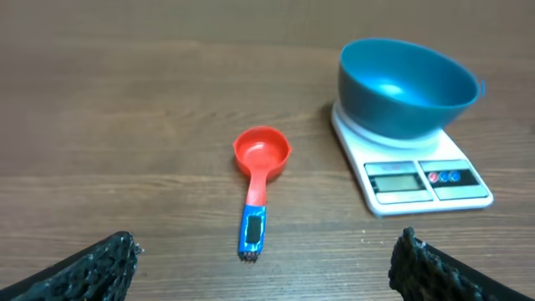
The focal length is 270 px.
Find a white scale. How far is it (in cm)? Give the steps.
Position in the image: (419, 178)
Edge pixels: (347, 155), (492, 196)
Apparent size = √((492 − 347)² + (196 − 155)²) = 151 px
Real size ≈ 17.2 cm
Distance from the camera = focal length × real size ÷ apparent size = 270 × 17.2 ÷ 151 = 30.8 cm
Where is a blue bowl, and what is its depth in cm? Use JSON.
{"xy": [407, 89], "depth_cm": 40.5}
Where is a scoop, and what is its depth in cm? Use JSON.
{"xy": [262, 150], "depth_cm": 33.8}
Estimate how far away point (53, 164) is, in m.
0.311
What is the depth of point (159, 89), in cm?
43.5
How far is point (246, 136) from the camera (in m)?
0.331
